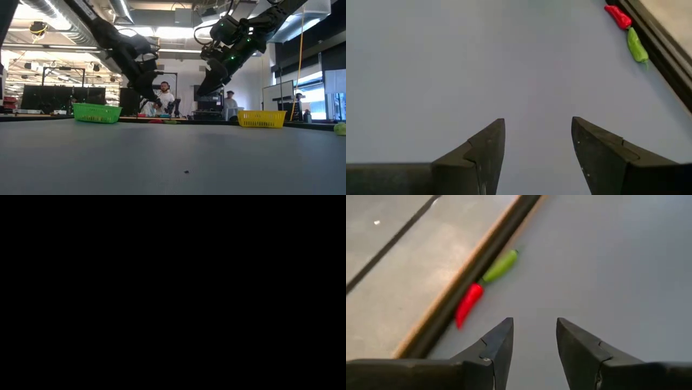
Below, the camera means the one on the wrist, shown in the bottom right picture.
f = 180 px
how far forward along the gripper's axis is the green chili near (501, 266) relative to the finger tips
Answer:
11.5 cm
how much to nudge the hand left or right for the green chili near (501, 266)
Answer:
3.4 cm left
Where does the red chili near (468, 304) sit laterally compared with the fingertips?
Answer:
6.8 cm left
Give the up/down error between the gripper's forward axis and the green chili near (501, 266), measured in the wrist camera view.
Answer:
1.5 cm up
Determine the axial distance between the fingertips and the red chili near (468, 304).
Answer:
8.4 cm
